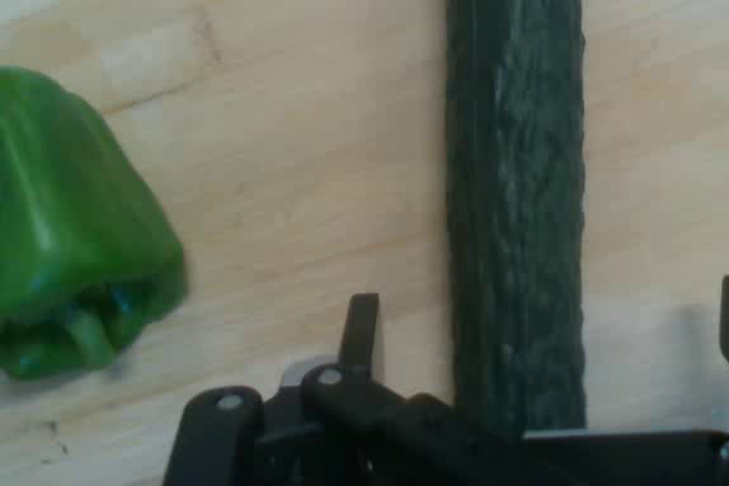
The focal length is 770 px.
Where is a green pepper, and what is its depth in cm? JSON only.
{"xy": [92, 251], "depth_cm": 19.9}
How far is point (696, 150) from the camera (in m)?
0.224
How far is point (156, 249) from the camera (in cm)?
22.1
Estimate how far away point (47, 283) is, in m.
0.193
